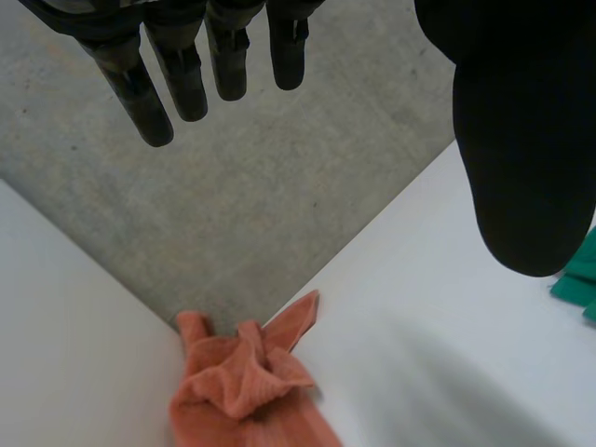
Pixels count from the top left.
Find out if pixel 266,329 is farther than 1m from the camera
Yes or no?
No

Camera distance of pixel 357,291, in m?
Approx. 0.522m

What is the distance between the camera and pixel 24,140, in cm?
Approx. 61.2cm

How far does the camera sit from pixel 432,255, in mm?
Approx. 442mm

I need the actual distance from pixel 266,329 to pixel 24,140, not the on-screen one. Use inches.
Approx. 20.6in

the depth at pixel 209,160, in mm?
Approx. 660mm

